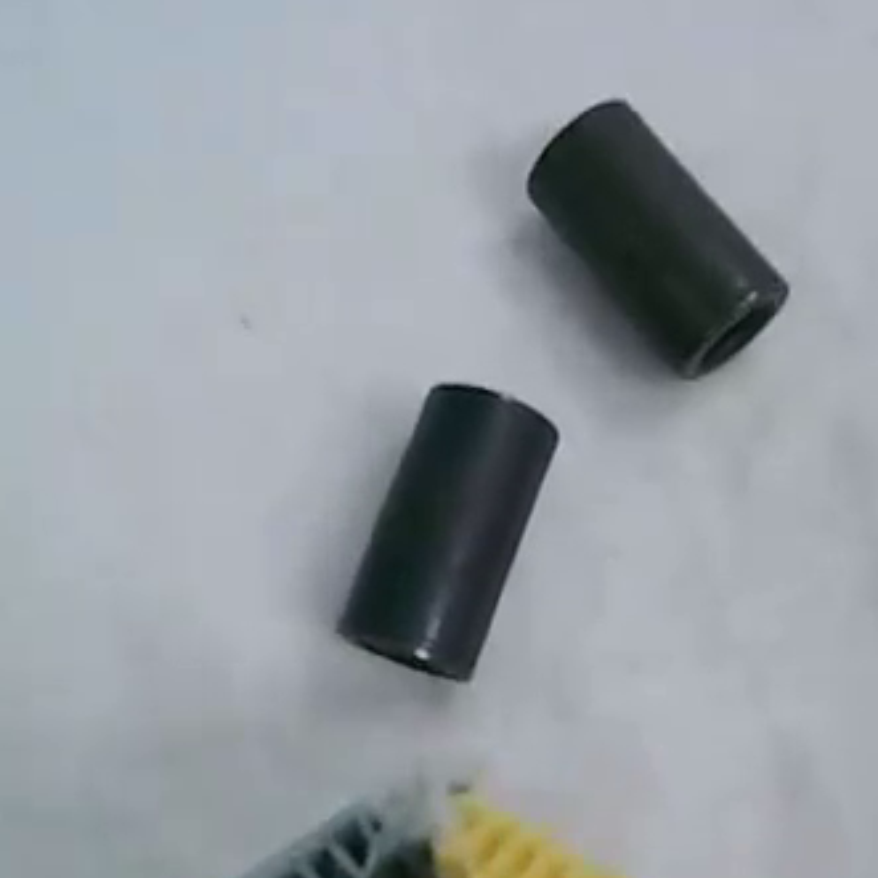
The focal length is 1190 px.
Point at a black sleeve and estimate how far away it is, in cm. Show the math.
Pixel: (449, 529)
Edges: (400, 661), (499, 392)
Size in the image = sqrt((499 - 400)^2 + (661 - 392)^2) = 287 px
Actual size: about 3.5 cm
Depth = focal length * actual size / size in the image = 1190 * 3.5 / 287 = 14.5 cm
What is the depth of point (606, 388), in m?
0.163
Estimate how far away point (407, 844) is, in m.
0.120
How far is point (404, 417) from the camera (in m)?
0.163
